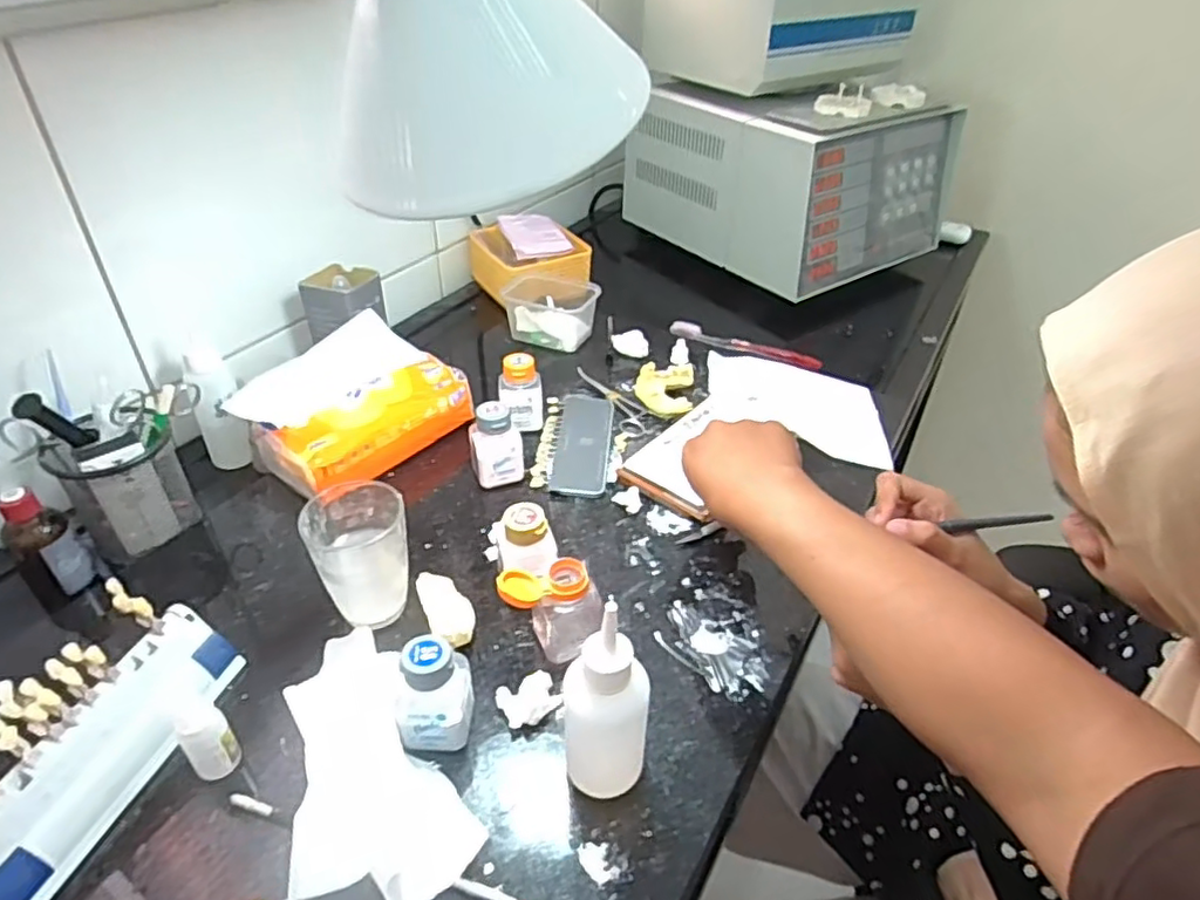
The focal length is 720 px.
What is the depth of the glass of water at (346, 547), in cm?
51.8
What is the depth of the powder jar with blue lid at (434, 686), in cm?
44.0
